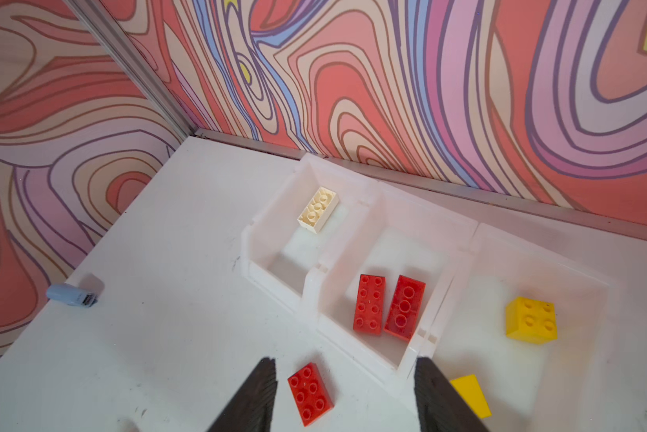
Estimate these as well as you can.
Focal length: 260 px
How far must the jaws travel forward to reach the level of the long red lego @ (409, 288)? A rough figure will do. The long red lego @ (409, 288) is 0.19 m ahead.
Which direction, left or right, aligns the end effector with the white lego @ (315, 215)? Left, that's it.
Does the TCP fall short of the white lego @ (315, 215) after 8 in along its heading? Yes
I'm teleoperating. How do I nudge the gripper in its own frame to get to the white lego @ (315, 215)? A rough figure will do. Using the gripper's own axes, the move from the fingertips to the white lego @ (315, 215) is 0.05 m left, 0.08 m down and 0.30 m forward.
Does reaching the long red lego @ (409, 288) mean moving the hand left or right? Hmm, right.
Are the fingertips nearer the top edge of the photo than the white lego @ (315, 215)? No.
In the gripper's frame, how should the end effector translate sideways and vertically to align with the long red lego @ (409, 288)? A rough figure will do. The in-plane displacement from the gripper axis to the long red lego @ (409, 288) amounts to 0.08 m right and 0.12 m down.
